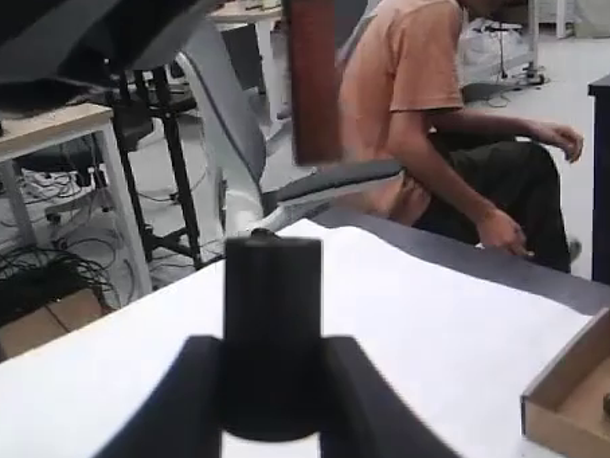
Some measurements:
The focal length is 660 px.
Give an estimate of the distance between point <516, 96> and the sleeve at <270, 298>. 172.6 inches
Which is further into the scene, point <63, 24> or point <340, 394>? point <63, 24>
Tell me how far into the scene the sleeve at <270, 298> sits, measured from the camera. 4.5 inches
Guess how far point <470, 347> is from the lens. 25.7 inches
